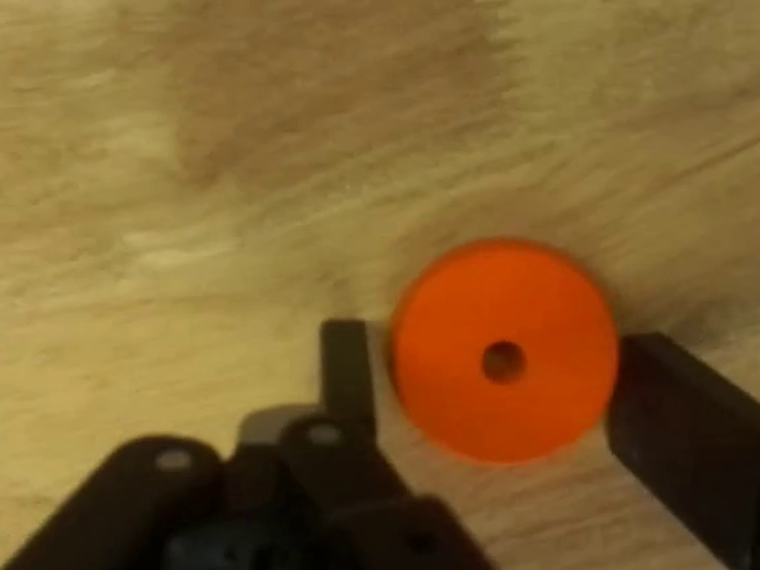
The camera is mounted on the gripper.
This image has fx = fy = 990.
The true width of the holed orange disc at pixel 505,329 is 4 centimeters.
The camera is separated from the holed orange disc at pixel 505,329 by 16 centimeters.
